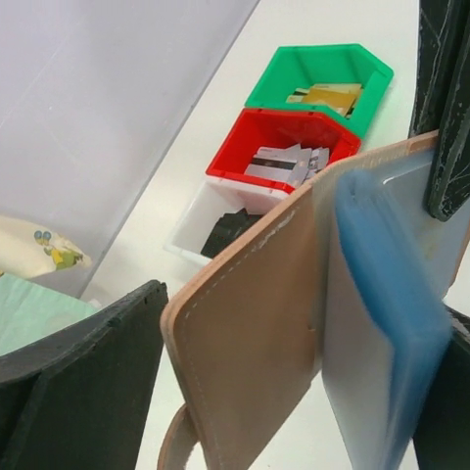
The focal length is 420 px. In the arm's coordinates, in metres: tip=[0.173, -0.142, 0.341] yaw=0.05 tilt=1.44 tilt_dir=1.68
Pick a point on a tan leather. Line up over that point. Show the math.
Tan leather: pixel (245, 313)
Where the gripper would land: (434, 414)
Offset right in the picture: about 0.007 m (measured parallel to the ground, though from here the point appears left of the landing spot)
Offset up in the picture: about -0.021 m (measured parallel to the ground, though from here the point appears above the landing spot)
Picture right, in the arm's axes = (cos(yaw), sin(yaw)) = (cos(0.05), sin(0.05)) = (0.999, 0.050)
Picture up, in the arm's axes = (-sin(yaw), cos(yaw)) = (-0.050, 0.999)
Move = offset right * picture right + offset up * picture up = 0.007 * (0.999, 0.050) + (-0.021) * (-0.050, 0.999) = (0.008, -0.021) m
Goal = tip + move = (0.173, -0.142) + (0.008, -0.021) = (0.181, -0.163) m
Length of the move = sqrt(0.008^2 + (-0.021)^2) = 0.022 m
Already lined up (within 0.02 m)? 0.022 >= 0.02, so no
